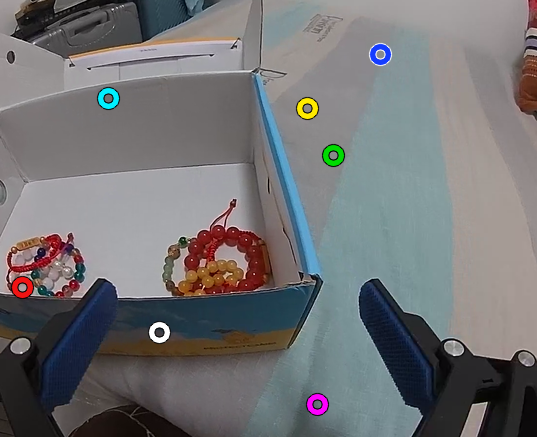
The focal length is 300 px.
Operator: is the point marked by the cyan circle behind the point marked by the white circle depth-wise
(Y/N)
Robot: Y.
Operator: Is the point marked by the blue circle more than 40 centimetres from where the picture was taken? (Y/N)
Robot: Y.
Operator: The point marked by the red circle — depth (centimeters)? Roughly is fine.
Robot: 22 centimetres.
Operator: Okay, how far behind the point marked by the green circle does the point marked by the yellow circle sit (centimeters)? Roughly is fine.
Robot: 9 centimetres.
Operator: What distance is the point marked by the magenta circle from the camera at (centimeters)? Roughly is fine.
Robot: 19 centimetres.
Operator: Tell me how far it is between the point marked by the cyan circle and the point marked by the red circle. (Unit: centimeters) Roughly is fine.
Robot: 22 centimetres.
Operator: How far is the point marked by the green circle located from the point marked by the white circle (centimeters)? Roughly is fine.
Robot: 31 centimetres.
